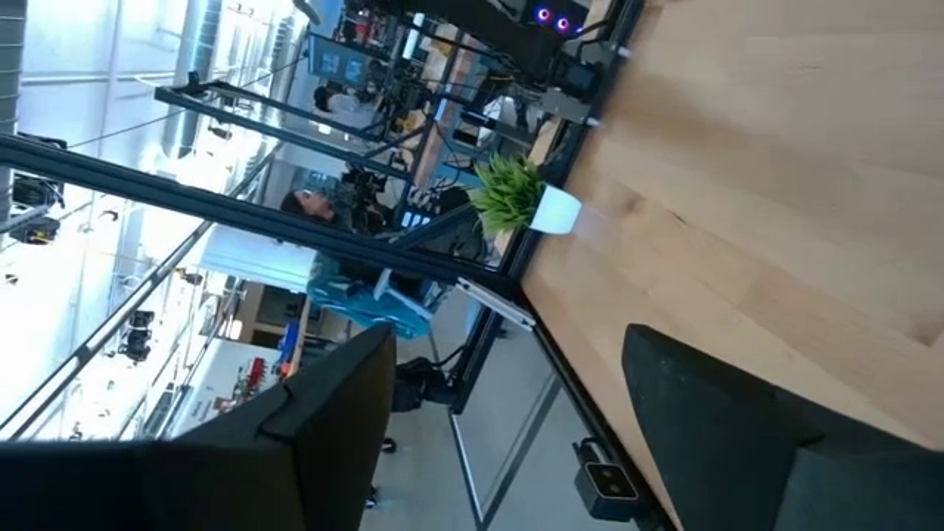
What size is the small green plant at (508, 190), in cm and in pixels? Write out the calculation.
Physical size ~ 10.1 cm
Opposite edges: (503, 230), (512, 160)
Apparent size = sqrt((512 - 503)**2 + (230 - 160)**2) = 71 px
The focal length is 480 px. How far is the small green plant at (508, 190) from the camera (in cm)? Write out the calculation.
Distance = focal length * physical size / apparent size = 480 * 10.1 / 71 = 68.3 cm
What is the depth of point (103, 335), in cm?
369.2
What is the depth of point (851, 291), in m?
0.34
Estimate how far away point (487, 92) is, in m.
3.19
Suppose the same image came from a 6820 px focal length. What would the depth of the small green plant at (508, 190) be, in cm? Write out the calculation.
Distance = focal length * physical size / apparent size = 6820 * 10.1 / 71 = 970.2 cm
